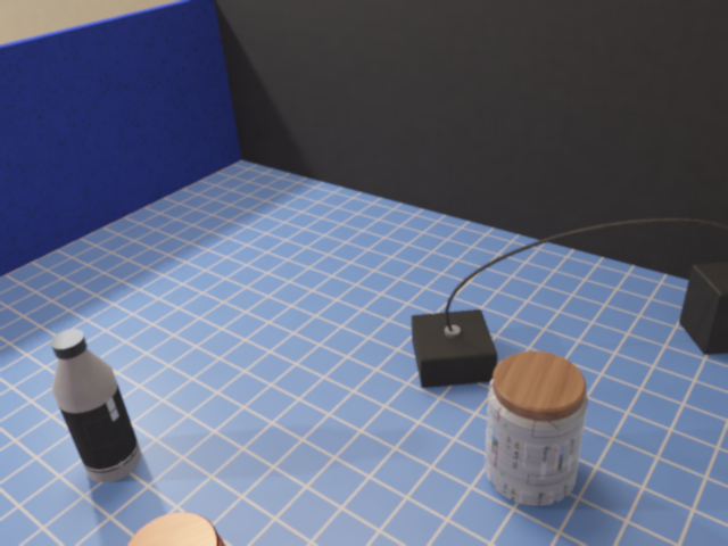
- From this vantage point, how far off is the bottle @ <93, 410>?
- About 0.643 metres
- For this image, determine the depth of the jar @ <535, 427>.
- About 0.575 metres
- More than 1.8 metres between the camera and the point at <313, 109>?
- Nope
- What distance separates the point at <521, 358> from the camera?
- About 0.624 metres
